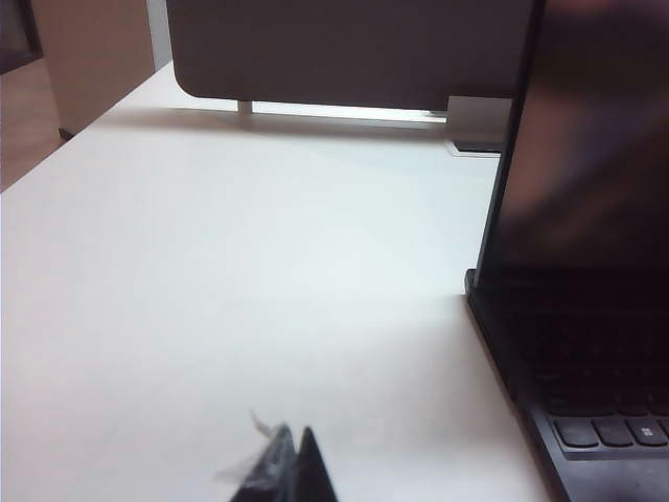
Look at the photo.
### How far off is pixel <477, 386> from pixel <204, 431>? I need it in millimetres.
164 millimeters.

### Length of the straight line joining pixel <387, 387> and pixel <365, 267>? I need it in millimetres.
132 millimeters.

### How far is pixel <365, 267> from where the picture was taken? I need it in millimetres.
403 millimeters.

### Seen from the camera, which is farther off, pixel <359, 90> or pixel <477, 386>?
Pixel <359, 90>.

